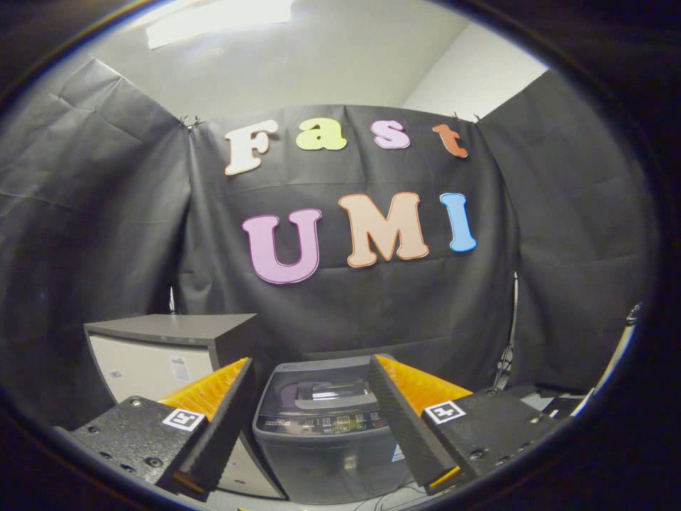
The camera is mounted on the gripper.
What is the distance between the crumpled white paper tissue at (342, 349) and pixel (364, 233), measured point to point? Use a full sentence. This image doesn't seem to have a crumpled white paper tissue in it.
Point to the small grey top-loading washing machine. (322, 433)
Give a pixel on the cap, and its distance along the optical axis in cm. This photo doesn't show any cap.
